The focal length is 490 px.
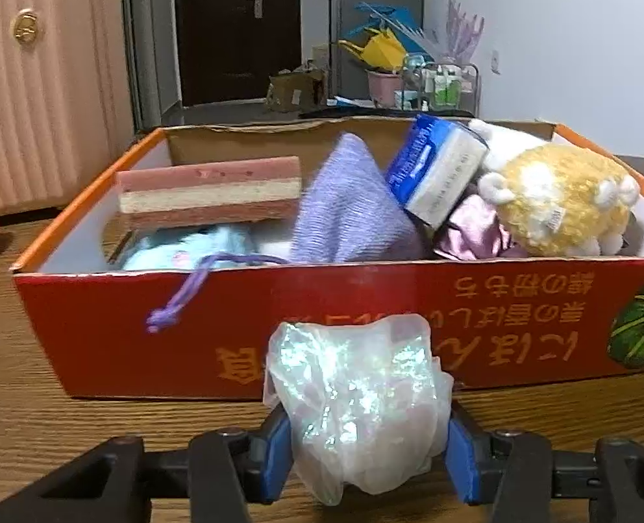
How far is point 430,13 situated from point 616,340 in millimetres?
2692

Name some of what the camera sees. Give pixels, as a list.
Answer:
- red box [440, 339]

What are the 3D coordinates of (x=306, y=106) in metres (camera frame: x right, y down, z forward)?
(-0.151, -1.309, 3.974)

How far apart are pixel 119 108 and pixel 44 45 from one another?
0.130m

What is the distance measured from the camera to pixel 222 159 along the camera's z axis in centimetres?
37.8

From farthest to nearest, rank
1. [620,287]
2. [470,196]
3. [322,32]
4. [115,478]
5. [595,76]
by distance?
[322,32] → [595,76] → [470,196] → [620,287] → [115,478]

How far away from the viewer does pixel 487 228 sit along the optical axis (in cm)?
23.6

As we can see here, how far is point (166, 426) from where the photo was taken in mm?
194

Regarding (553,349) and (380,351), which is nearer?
(380,351)

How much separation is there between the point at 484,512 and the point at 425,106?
1921mm

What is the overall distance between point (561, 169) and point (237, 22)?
15.178 ft

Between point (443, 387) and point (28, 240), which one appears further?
point (28, 240)

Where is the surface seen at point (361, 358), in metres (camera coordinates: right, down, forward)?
(0.011, 0.027, 0.135)

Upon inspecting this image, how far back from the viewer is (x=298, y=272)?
168mm

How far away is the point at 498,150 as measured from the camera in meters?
0.248

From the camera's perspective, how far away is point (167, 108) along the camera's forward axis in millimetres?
4131

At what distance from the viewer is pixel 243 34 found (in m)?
4.212

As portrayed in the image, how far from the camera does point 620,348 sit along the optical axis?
7.50 inches
